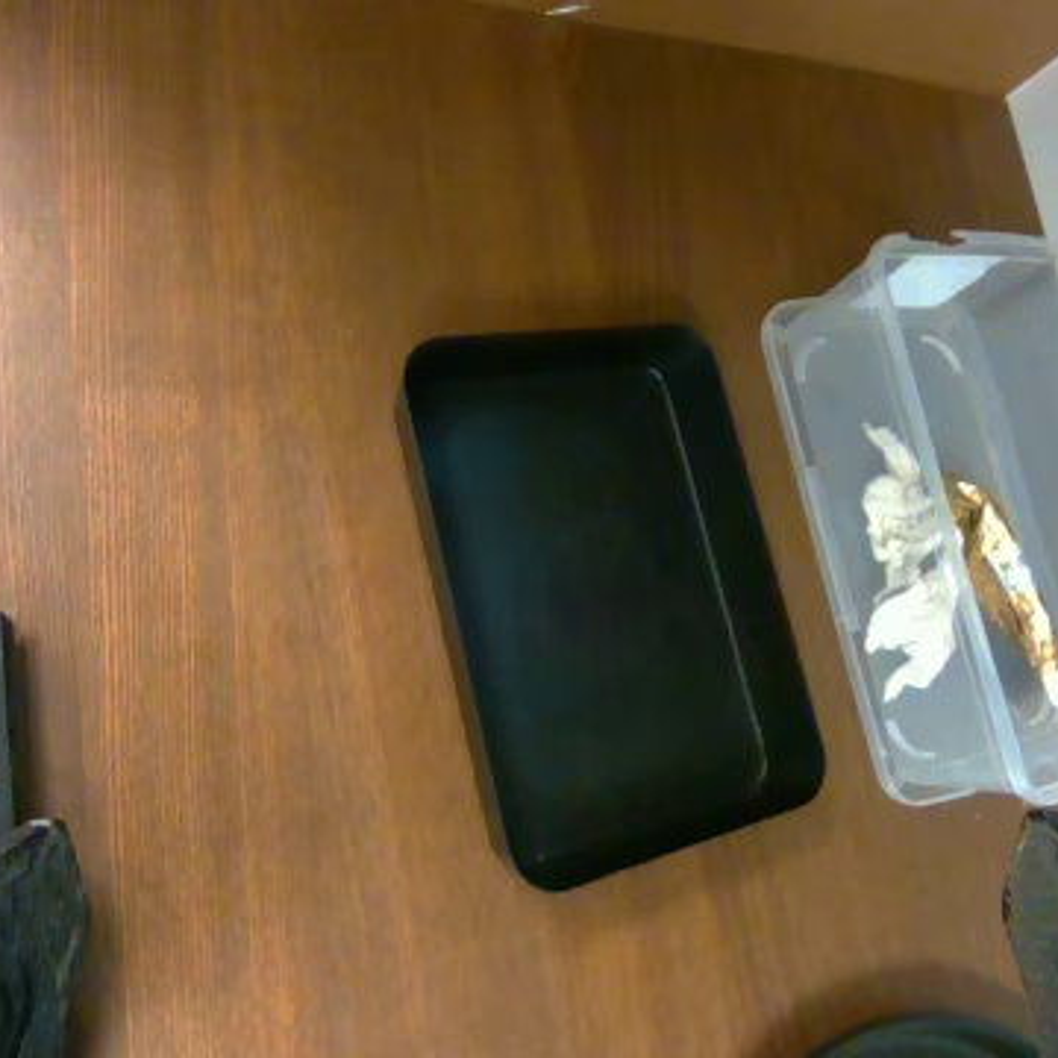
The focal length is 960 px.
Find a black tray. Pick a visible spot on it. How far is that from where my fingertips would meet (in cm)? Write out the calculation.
Where the fingertips would meet: at (546, 869), depth ~ 9.5 cm
Black tray: at (621, 642), depth ~ 51.3 cm
Ahead = object depth - fingertip depth = 51.3 - 9.5 = 41.8 cm
Right of the fingertips ~ 3.6 cm
Down from the fingertips ~ 2.5 cm
Distance = sqrt(ahead**2 + right**2 + down**2) = sqrt(41.8**2 + 3.6**2 + 2.5**2) = 42.0 cm
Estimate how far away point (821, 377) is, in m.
0.610
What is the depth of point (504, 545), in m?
0.499
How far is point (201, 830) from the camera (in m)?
0.409
